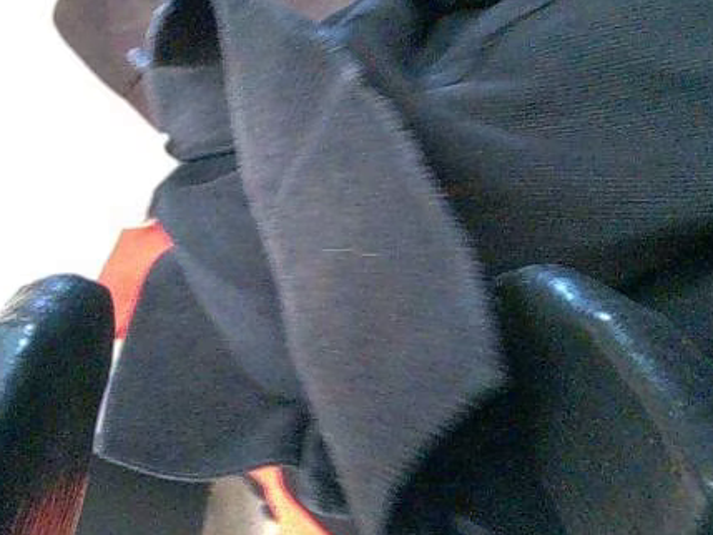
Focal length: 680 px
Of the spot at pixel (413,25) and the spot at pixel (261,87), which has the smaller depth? That would be the spot at pixel (261,87).
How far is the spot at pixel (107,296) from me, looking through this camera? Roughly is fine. Somewhere near 9 cm.
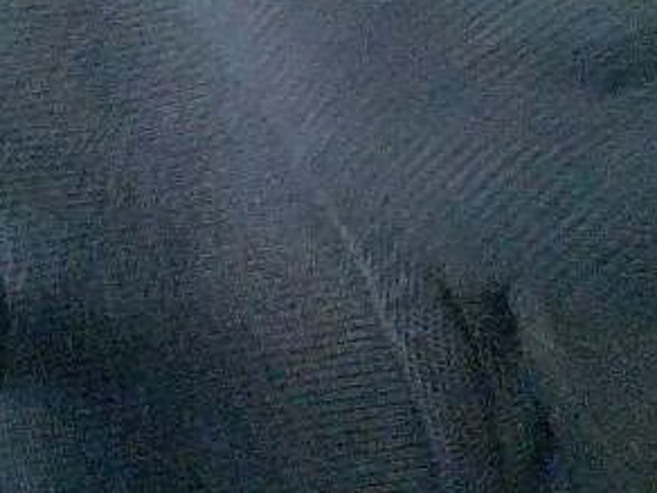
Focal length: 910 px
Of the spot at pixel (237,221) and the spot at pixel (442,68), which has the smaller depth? That would be the spot at pixel (442,68).
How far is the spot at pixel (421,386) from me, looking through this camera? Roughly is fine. Somewhere near 9 cm.
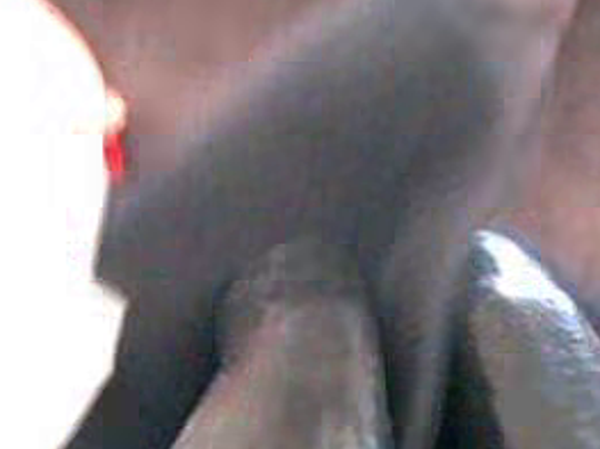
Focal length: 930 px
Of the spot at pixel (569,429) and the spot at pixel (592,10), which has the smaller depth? That would be the spot at pixel (569,429).
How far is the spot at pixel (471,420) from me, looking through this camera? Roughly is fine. Somewhere near 6 cm.
